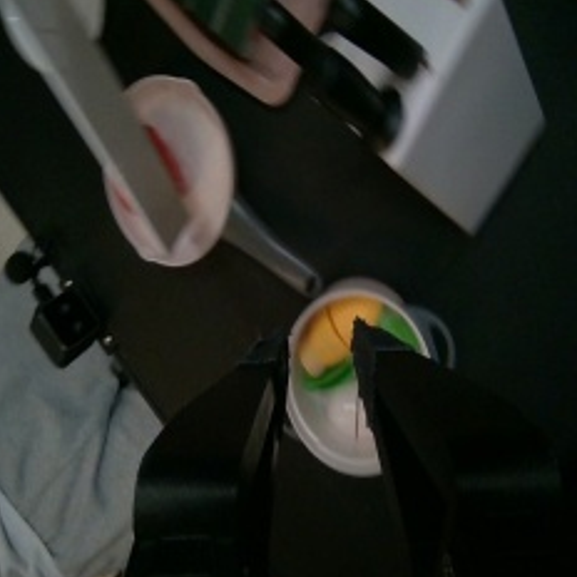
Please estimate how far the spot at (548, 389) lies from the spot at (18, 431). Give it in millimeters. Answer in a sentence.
The vector from the spot at (548, 389) to the spot at (18, 431) has a length of 650 millimeters.

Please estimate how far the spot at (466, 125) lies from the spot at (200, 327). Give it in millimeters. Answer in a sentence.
The vector from the spot at (466, 125) to the spot at (200, 327) has a length of 271 millimeters.

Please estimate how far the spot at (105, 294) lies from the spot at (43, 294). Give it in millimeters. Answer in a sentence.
The vector from the spot at (105, 294) to the spot at (43, 294) has a length of 73 millimeters.

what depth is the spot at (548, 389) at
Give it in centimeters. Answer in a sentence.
The spot at (548, 389) appears at a camera distance of 31.7 centimeters.

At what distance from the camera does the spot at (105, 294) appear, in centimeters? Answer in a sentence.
From the lens, the spot at (105, 294) is about 40.9 centimeters away.

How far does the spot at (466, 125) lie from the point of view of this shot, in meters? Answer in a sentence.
In this image, the depth of the spot at (466, 125) is roughly 0.219 meters.

